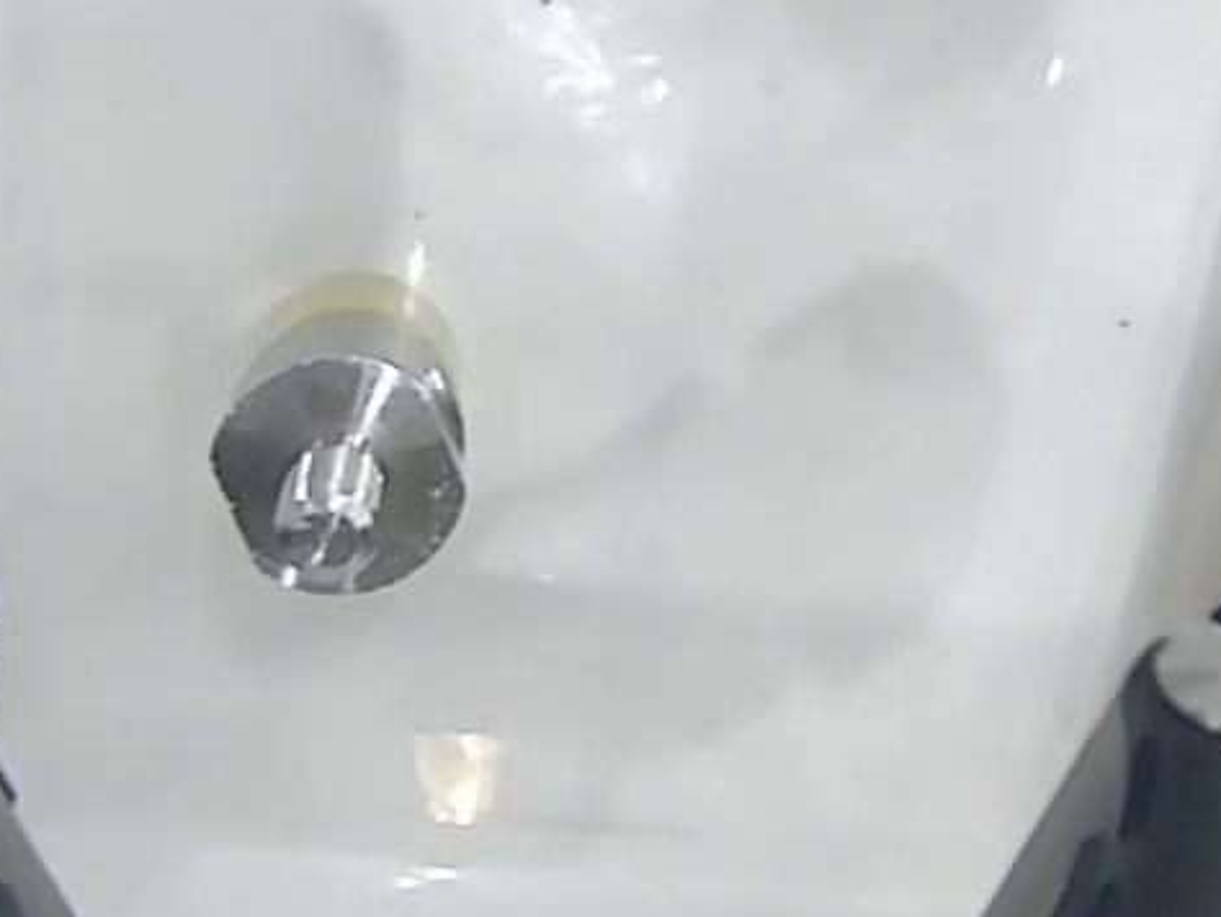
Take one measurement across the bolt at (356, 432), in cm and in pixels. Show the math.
Actual size ~ 2.4 cm
Edges: (209, 453), (462, 418)
Apparent size = sqrt((462 - 209)**2 + (453 - 418)**2) = 255 px
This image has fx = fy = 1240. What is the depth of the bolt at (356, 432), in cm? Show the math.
Distance = focal length * actual size / apparent size = 1240 * 2.4 / 255 = 11.7 cm
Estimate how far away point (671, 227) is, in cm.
16.6
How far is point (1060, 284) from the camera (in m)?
0.174
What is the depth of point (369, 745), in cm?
17.8
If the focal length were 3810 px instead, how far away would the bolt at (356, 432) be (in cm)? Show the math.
Distance = focal length * actual size / apparent size = 3810 * 2.4 / 255 = 35.9 cm
